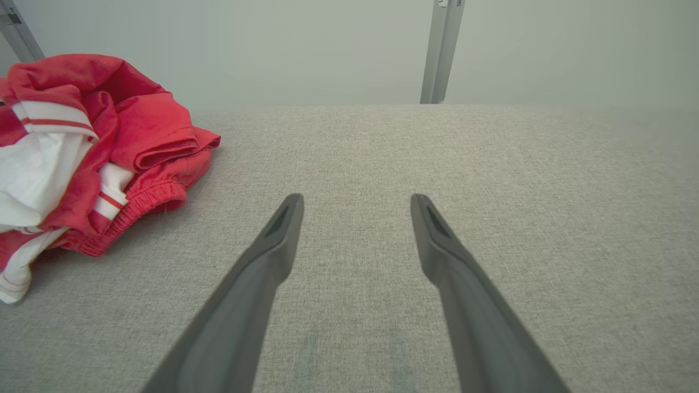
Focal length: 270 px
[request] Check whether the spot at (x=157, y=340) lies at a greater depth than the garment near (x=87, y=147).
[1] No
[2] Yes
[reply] [1]
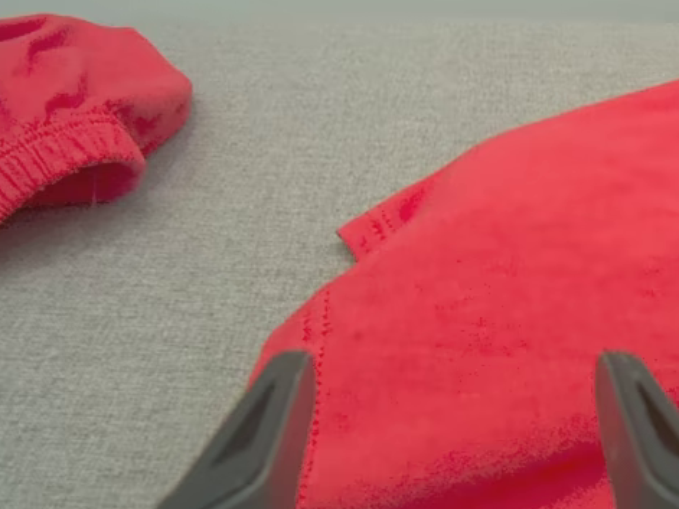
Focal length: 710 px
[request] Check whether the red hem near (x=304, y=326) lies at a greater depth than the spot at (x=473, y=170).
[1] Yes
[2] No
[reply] [2]
